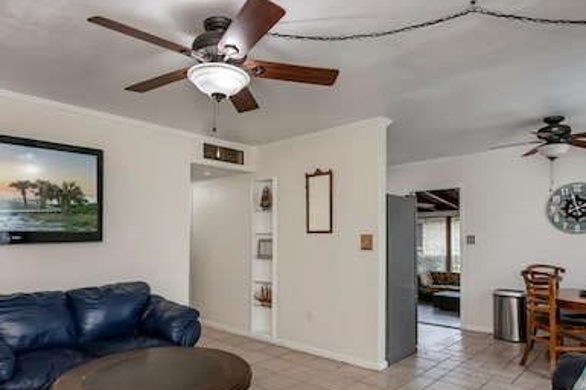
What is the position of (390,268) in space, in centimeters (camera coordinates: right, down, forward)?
(106, 84, 432)

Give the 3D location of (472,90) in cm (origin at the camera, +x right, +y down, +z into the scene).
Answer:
(151, -85, 356)

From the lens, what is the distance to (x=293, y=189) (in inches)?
197

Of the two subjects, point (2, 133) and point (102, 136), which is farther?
point (102, 136)

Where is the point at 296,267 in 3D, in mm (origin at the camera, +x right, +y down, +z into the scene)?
(30, 924, 4846)

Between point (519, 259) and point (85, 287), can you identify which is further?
point (519, 259)

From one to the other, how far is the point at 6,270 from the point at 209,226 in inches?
117

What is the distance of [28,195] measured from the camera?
342cm

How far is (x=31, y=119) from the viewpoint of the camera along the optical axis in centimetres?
359

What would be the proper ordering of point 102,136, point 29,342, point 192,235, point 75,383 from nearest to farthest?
point 75,383 < point 29,342 < point 102,136 < point 192,235

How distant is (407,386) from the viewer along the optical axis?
353 centimetres

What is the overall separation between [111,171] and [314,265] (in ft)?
8.02

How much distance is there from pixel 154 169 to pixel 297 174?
5.55ft

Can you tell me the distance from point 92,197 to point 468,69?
345 centimetres

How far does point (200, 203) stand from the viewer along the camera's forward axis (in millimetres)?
6161

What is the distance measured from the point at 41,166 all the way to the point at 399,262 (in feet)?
12.3

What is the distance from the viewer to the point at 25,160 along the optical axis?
11.3 ft

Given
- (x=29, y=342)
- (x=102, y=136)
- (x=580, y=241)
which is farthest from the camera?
(x=580, y=241)

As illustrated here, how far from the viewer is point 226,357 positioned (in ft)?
8.69

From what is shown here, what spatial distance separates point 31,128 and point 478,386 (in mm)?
4713

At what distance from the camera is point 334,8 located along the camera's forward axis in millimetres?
2283

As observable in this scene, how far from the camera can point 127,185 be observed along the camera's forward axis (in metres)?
4.13

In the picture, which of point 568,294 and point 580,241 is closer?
point 568,294
